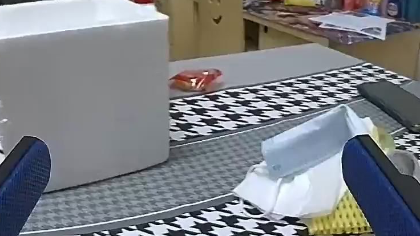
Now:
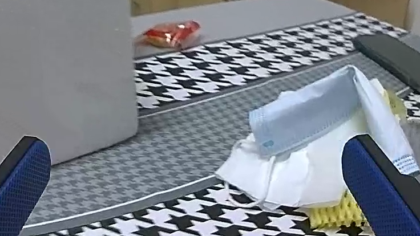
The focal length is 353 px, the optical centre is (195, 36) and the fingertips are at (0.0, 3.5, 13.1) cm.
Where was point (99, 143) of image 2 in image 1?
[135, 166]
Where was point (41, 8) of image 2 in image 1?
[96, 53]
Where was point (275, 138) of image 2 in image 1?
[282, 162]
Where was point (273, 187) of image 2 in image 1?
[279, 202]
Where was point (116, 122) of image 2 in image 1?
[150, 149]
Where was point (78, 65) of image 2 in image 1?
[122, 101]
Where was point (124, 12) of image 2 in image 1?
[163, 62]
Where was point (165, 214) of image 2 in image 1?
[191, 221]
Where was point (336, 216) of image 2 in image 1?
[329, 225]
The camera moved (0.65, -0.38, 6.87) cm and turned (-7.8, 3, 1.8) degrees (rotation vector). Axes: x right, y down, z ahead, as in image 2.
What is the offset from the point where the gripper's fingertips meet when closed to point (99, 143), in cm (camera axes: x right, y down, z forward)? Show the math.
In image 1: (135, 166)
Lens distortion: too large to triangulate
Depth by eye ≈ 28.9 cm
Right of the camera ≈ -8.4 cm
Down from the camera ≈ 9.3 cm
Offset = (right, down, depth) − fingertips = (-8.4, 9.3, 28.9) − (0.0, 3.5, 13.1) = (-8.4, 5.8, 15.8) cm
Is that point where the fingertips would close? no
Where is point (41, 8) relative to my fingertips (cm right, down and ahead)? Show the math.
In image 1: (96, 53)
Lens distortion: too large to triangulate
Depth by eye ≈ 22.5 cm
Right of the camera ≈ -10.6 cm
Down from the camera ≈ -1.9 cm
Offset = (right, down, depth) − fingertips = (-10.6, -1.9, 22.5) − (0.0, 3.5, 13.1) = (-10.6, -5.4, 9.4) cm
Is that point where the fingertips would close? no
